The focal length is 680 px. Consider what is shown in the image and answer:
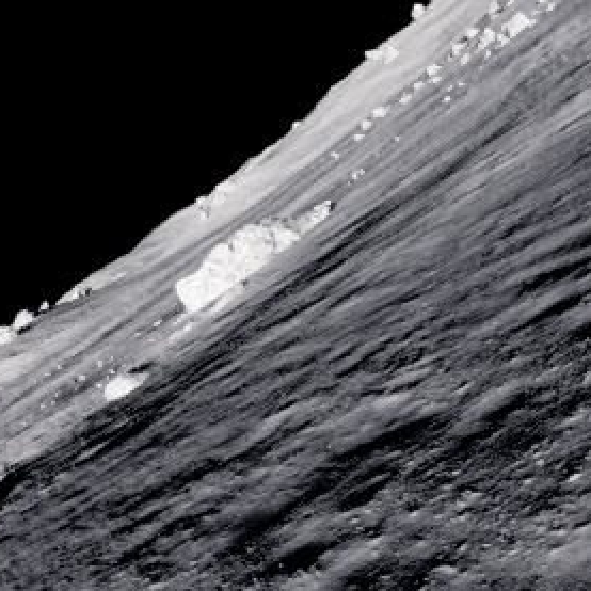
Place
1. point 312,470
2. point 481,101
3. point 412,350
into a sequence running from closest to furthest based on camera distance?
point 312,470 < point 412,350 < point 481,101

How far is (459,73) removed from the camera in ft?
210

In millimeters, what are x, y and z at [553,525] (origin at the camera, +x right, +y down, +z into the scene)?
(1533, 1426, 4528)

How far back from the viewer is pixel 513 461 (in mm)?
5554

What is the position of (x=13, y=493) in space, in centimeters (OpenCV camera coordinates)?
(-866, 611, 1965)

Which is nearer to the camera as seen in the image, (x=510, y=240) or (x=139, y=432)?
(x=510, y=240)

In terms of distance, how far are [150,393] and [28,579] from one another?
11.3 meters

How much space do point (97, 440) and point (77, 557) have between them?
9989mm

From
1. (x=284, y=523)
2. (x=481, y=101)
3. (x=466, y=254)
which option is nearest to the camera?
(x=284, y=523)

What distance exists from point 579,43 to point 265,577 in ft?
97.0

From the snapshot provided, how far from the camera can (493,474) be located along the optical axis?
5522mm

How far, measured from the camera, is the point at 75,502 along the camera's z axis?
13044mm

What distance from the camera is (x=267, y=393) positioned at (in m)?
12.1

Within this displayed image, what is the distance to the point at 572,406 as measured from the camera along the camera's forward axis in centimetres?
590

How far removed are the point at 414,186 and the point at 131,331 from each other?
95.5ft

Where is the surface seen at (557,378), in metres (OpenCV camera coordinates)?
(2.23, 0.74, 6.51)

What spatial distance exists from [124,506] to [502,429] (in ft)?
22.0

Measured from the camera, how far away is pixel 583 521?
442 cm

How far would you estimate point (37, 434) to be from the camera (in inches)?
1250

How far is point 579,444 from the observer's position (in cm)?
529

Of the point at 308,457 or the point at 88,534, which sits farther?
the point at 88,534

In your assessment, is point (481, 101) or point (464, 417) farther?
point (481, 101)

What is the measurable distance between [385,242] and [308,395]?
9667 millimetres
